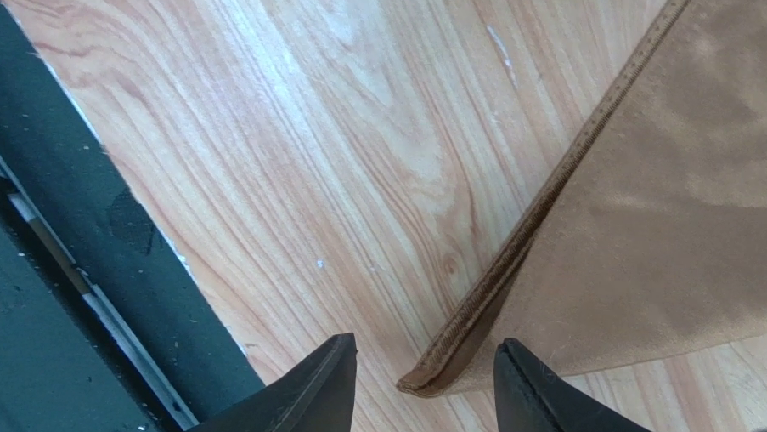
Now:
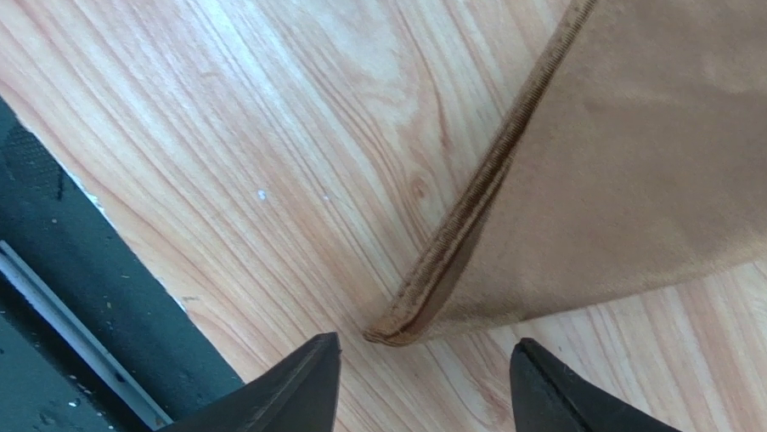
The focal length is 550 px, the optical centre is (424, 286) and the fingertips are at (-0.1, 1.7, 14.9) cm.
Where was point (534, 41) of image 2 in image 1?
[551, 155]
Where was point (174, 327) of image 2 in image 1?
[229, 367]
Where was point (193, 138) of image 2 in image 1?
[269, 215]
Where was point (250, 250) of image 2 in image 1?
[305, 308]
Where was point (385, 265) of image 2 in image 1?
[417, 327]
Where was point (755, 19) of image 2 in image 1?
[731, 148]
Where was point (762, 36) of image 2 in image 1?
[736, 161]
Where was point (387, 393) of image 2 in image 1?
out of view
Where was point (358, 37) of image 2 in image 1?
[410, 145]
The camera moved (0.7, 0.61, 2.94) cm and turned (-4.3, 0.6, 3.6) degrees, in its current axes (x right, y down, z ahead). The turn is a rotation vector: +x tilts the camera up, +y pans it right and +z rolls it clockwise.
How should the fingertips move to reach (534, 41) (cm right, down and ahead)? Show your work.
Same point in image 1: (551, 155)
Lens distortion: small
Corrected for the turn = (551, 155) rotated by (4.3, -0.6, -3.6) degrees = (538, 103)
Shift in y = 103 - 41 = 62 px
Pixels from centre = 103 - 286 = -183 px
Depth = (focal length * move down - pixels from centre * move ahead) / shift = (550 * 0.61 - (-183) * 2.94) / 62 = (335.5 - (-538.02)) / 62 = 873.52 / 62 = 14.1 cm
Right of the camera = (x - centre x) * depth / focal length = (534 - 424) * 14.1 / 550 = 2.8 cm
Down from the camera = (y - centre y) * depth / focal length = (41 - 286) * 14.1 / 550 = -6.3 cm
From the fingertips = (right, down, depth) - fingertips = (2.8, -6.3, 14.1) - (-0.1, 1.7, 14.9) = (2.9, -8.0, -0.8) cm
Would closing now pinch that exact spot? no
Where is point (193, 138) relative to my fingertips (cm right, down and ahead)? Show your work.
Same point in image 1: (269, 215)
Lens distortion: small
Corrected for the turn = (269, 215) rotated by (4.3, -0.6, -3.6) degrees = (255, 183)
Shift in x = 255 - 193 = 62 px
Pixels from centre = 255 - 424 = -169 px
Depth = (focal length * move right - pixels from centre * move ahead) / shift = (550 * 0.7 - (-169) * 2.94) / 62 = (385 - (-496.86)) / 62 = 881.86 / 62 = 14.2 cm
Right of the camera = (x - centre x) * depth / focal length = (193 - 424) * 14.2 / 550 = -6.0 cm
Down from the camera = (y - centre y) * depth / focal length = (138 - 286) * 14.2 / 550 = -3.8 cm
From the fingertips = (right, down, depth) - fingertips = (-6.0, -3.8, 14.2) - (-0.1, 1.7, 14.9) = (-5.9, -5.5, -0.7) cm
Would closing now pinch that exact spot? no
